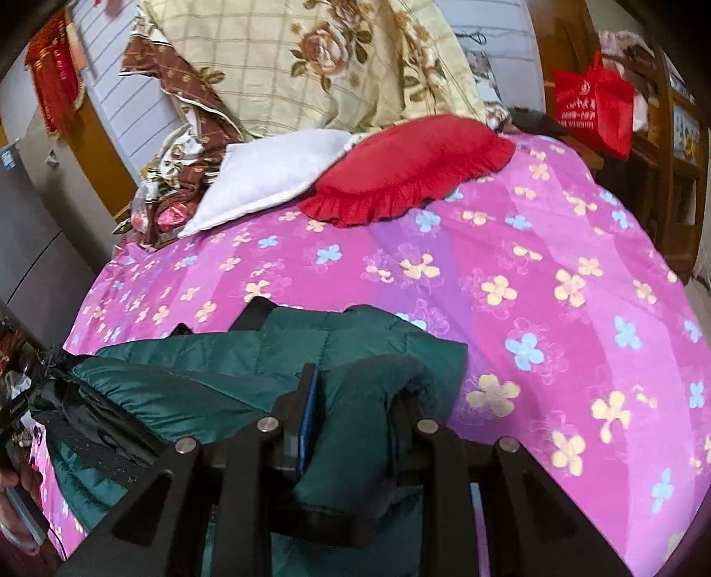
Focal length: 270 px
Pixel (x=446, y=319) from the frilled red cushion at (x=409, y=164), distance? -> Around 268 mm, point to point.
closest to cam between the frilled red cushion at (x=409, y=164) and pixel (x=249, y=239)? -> Pretty sure it's the frilled red cushion at (x=409, y=164).
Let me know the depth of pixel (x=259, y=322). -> Roughly 262 mm.
